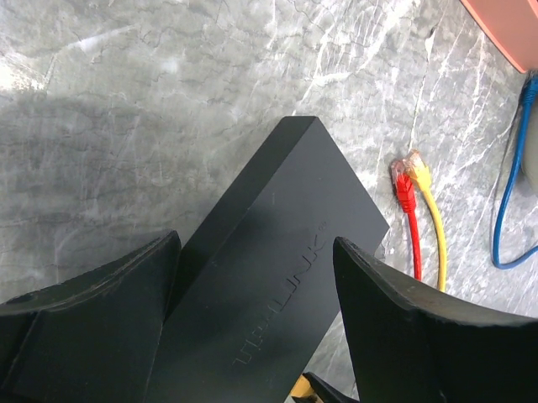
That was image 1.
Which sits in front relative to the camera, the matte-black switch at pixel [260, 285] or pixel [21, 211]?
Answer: pixel [21, 211]
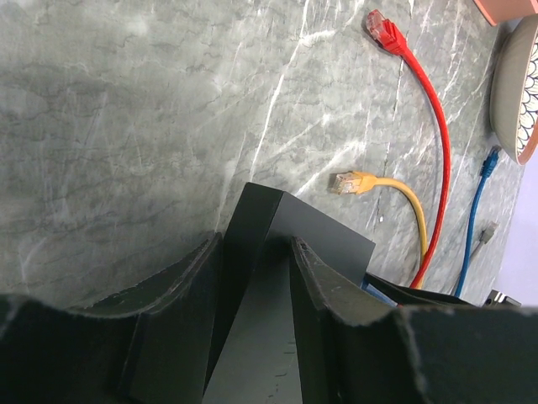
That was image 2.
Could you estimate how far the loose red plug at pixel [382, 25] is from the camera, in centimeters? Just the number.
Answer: 20.2
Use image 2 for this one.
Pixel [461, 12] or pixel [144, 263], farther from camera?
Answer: pixel [461, 12]
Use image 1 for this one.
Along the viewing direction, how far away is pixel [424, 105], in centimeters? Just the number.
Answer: 25.5
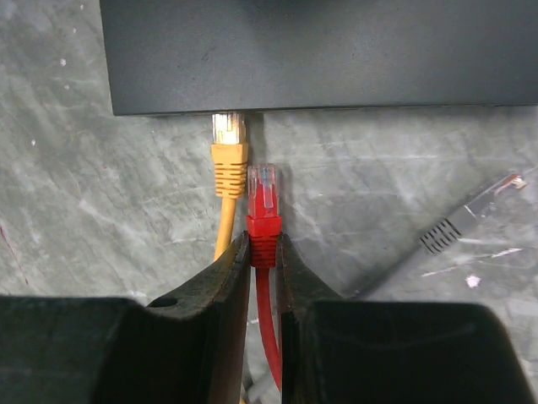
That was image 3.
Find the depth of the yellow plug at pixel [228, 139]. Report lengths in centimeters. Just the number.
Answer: 12.9
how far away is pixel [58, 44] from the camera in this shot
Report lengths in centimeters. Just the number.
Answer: 15.4
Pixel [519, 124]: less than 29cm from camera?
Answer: Yes
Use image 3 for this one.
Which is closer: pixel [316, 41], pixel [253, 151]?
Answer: pixel [316, 41]
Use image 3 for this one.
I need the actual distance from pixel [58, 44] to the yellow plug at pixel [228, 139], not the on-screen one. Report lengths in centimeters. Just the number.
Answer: 9.8
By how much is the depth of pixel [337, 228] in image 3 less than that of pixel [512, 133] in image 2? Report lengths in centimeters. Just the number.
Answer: 22.5
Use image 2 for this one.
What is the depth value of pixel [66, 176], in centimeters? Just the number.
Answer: 10.6
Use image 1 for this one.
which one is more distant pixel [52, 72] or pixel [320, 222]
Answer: pixel [320, 222]
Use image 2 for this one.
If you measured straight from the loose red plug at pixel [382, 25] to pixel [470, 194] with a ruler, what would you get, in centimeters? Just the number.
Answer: 30.9
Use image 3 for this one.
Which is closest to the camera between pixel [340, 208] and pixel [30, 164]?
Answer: pixel [340, 208]
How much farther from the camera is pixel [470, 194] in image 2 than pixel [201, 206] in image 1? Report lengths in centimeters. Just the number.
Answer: 26.5
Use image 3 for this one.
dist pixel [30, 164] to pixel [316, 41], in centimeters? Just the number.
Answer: 15.7
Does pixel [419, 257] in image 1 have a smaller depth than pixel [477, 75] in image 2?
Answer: Yes
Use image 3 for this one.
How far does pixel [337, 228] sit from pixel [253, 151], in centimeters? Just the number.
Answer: 5.0
